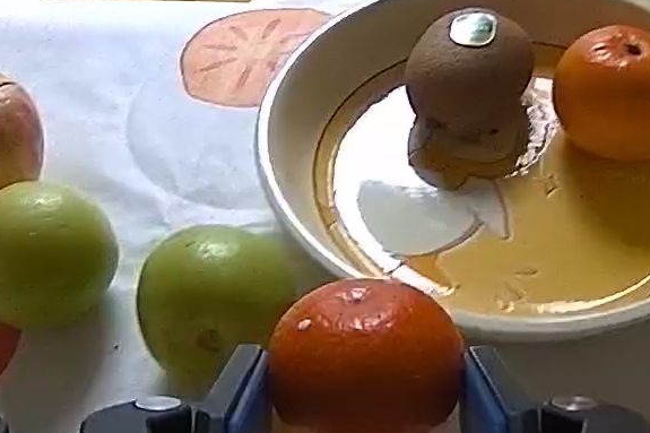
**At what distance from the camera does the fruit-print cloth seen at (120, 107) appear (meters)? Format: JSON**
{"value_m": 0.388}

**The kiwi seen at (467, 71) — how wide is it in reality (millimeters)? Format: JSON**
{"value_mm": 48}

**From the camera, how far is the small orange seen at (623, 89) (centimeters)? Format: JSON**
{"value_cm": 30.6}

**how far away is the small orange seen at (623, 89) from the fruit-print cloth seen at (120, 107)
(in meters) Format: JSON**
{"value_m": 0.227}

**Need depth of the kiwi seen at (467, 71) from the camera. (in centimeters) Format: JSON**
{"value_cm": 32.8}

